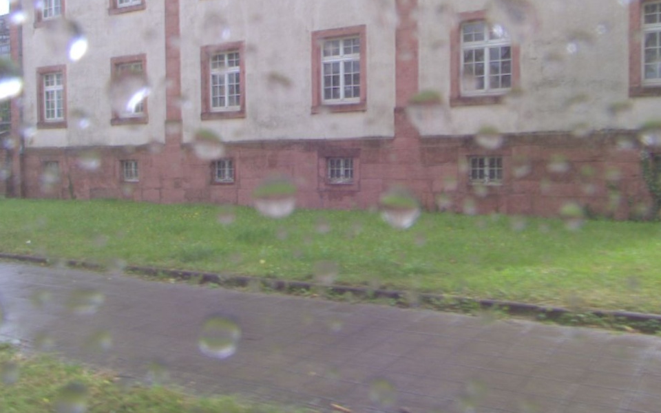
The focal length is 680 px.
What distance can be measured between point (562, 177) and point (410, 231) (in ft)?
16.7

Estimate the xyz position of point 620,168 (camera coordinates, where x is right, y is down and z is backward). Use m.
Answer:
(5.77, -0.73, -13.50)

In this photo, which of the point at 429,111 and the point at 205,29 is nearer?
the point at 429,111

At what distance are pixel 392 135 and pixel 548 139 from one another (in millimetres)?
3666

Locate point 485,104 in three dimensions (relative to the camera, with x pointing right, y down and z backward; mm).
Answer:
(3420, -2156, -14852)

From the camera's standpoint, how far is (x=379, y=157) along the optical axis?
16277 millimetres

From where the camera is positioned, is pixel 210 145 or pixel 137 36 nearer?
pixel 210 145

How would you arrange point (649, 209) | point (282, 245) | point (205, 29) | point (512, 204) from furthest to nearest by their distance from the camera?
1. point (205, 29)
2. point (512, 204)
3. point (649, 209)
4. point (282, 245)

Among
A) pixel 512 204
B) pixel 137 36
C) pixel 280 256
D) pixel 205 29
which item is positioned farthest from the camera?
pixel 137 36

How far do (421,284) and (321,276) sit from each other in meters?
1.10

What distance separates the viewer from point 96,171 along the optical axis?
2162 centimetres

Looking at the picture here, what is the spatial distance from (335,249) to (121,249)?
3.02 m

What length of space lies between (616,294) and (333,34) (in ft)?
40.0

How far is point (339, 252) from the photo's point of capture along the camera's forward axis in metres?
8.35

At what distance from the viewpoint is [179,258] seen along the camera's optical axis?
8.40 meters

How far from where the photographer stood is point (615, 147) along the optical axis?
44.3 feet

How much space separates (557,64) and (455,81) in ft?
7.39

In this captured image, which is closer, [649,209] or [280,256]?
[280,256]

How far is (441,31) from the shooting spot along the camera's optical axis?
1528 cm

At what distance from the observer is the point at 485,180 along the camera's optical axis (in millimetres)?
15125

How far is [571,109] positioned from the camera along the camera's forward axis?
13952mm

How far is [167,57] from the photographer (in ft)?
64.8

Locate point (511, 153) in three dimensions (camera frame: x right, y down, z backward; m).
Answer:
(3.91, -1.11, -14.61)
